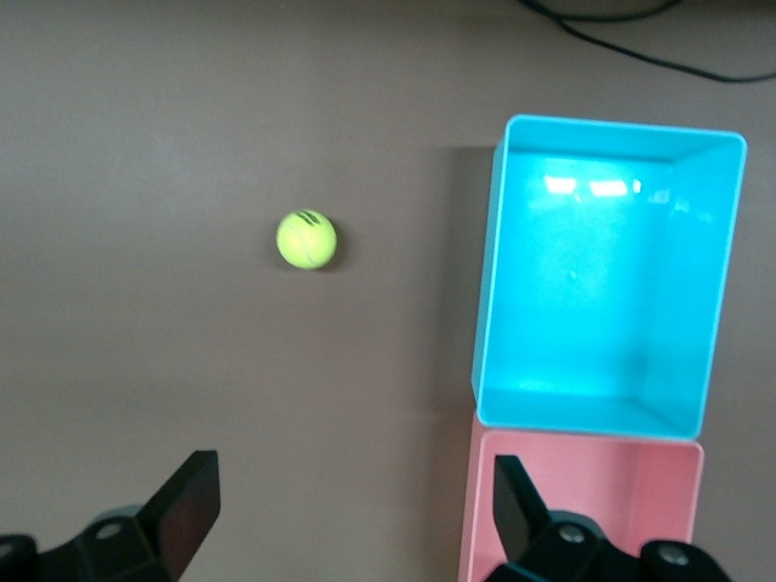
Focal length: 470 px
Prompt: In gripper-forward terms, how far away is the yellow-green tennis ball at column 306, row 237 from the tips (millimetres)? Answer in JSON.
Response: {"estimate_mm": 366}

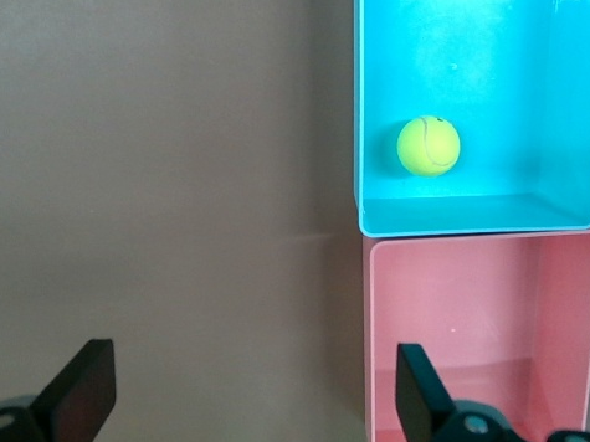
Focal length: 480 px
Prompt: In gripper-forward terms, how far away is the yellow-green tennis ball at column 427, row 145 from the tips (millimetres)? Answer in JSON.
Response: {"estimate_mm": 339}

